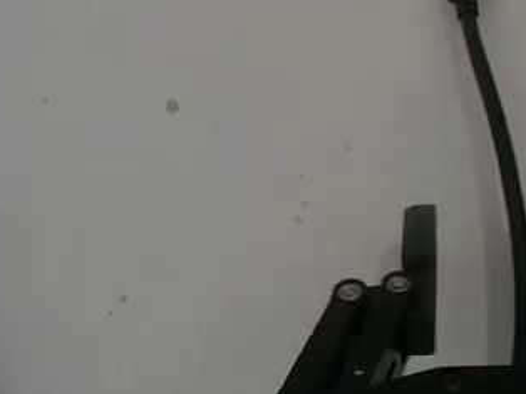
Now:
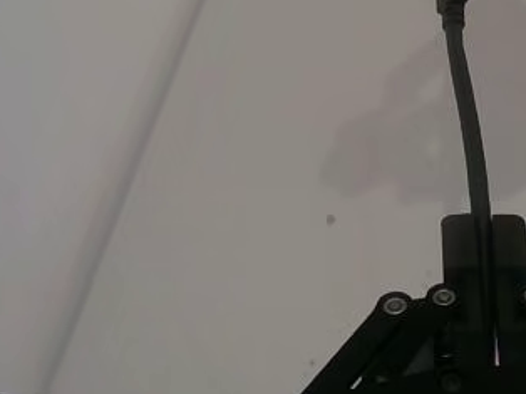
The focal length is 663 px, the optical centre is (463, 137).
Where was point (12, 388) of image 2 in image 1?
out of view
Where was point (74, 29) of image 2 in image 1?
out of view
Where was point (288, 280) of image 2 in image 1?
[105, 170]
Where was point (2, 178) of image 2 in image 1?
out of view
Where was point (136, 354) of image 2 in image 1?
out of view
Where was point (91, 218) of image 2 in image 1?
out of view
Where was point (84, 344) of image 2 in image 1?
out of view
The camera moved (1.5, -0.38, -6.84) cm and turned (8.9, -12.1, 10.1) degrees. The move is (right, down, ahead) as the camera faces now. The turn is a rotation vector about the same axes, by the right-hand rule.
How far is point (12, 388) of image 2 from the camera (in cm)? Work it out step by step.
Same point in image 1: out of view, so can't triangulate
Depth by eye ≈ 33.3 cm
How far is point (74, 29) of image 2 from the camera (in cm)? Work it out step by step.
Same point in image 1: out of view, so can't triangulate
Depth by eye ≈ 39.0 cm
